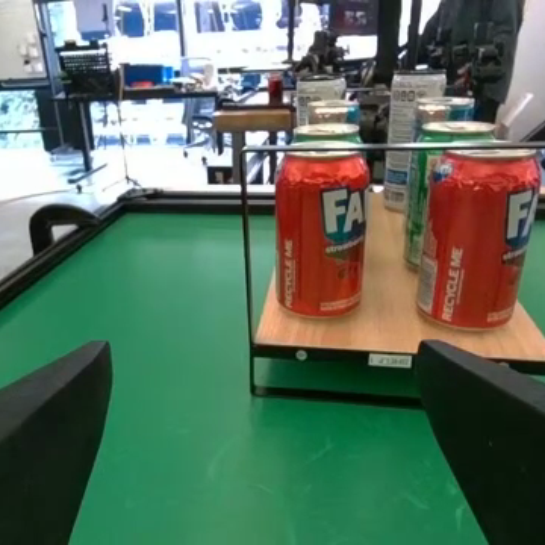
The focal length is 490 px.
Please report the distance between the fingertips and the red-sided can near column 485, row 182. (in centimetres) about 25.5 centimeters
